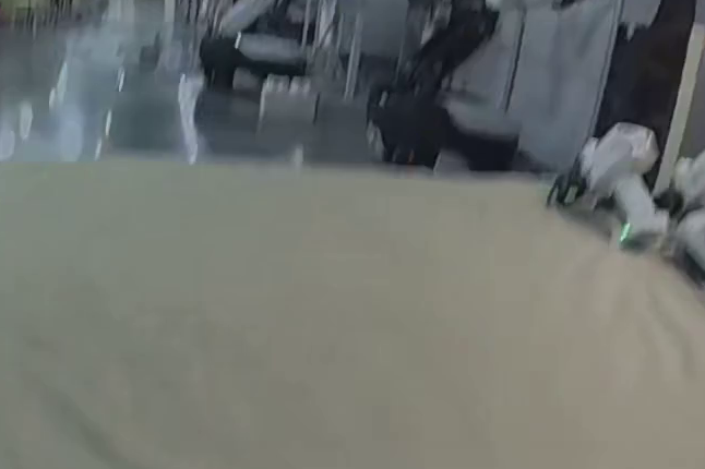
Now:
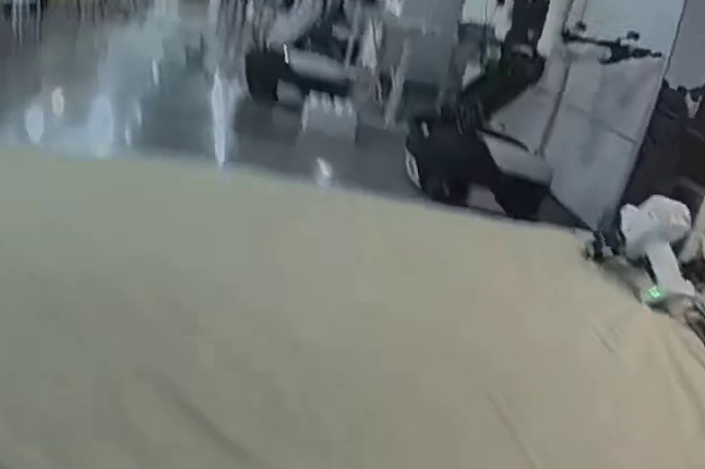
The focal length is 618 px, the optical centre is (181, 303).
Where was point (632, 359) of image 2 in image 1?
[606, 308]
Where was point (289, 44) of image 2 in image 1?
[241, 29]
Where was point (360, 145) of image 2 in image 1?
[320, 123]
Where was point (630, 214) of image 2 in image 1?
[592, 150]
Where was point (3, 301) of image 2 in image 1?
out of view
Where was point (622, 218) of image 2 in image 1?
[584, 155]
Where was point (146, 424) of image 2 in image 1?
[31, 443]
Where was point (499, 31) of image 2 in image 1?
out of view
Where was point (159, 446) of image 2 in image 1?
[43, 466]
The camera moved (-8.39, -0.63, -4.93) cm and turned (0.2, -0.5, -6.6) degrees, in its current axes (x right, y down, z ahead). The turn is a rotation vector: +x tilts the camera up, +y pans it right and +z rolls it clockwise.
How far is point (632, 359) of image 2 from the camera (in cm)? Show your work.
Match in image 1: (606, 308)
Lens distortion: too large to triangulate
Depth ≈ 68.8 cm
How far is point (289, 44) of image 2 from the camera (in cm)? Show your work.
Match in image 1: (241, 29)
Lens distortion: too large to triangulate
Depth ≈ 386.0 cm
